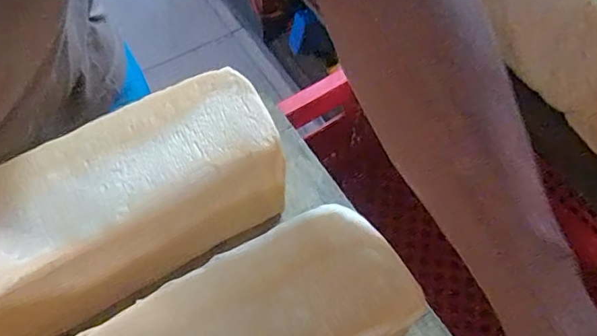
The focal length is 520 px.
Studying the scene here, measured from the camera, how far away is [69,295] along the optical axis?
0.36 m

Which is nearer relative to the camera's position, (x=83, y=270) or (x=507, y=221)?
(x=507, y=221)

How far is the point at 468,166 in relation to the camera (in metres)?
0.27

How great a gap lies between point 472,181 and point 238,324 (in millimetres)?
159

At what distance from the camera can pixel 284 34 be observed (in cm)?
138.9

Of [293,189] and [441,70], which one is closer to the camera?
[441,70]

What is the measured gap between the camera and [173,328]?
1.005ft

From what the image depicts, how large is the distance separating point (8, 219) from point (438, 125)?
28.3 cm

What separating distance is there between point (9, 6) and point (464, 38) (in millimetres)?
230

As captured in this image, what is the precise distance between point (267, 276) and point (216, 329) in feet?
0.15

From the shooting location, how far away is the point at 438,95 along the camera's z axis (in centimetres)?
26.9

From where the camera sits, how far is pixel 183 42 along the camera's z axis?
168.3cm

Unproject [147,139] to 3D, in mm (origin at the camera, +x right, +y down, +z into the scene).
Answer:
(-111, -20, 378)

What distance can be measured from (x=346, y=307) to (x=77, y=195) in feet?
0.65

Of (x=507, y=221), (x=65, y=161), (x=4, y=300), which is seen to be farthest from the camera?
(x=65, y=161)

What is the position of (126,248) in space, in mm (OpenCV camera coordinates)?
(-123, 57, 360)

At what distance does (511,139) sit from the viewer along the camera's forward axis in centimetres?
26.4

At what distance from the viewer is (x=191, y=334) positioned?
0.30m

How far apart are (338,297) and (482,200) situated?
11.0 centimetres

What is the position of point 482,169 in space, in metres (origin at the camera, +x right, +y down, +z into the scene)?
(0.090, 0.001, 0.262)

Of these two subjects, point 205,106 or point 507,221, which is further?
point 205,106

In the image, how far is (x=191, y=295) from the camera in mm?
319

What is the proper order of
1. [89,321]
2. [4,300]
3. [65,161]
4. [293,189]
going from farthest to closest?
[293,189] > [89,321] > [65,161] > [4,300]
